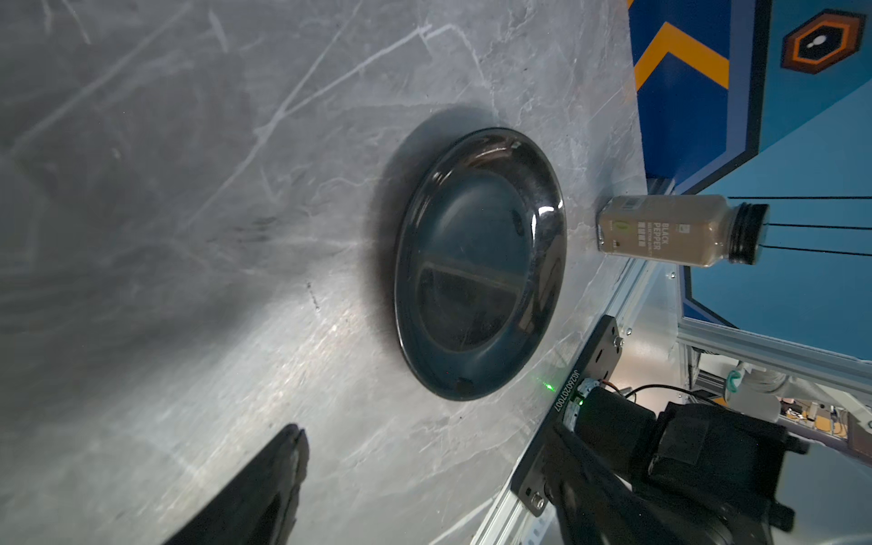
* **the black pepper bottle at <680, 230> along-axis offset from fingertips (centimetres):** 16.3
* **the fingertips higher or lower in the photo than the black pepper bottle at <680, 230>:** lower
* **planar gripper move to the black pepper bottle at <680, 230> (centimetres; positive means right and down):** [+20.4, -0.5]
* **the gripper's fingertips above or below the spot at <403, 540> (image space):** above
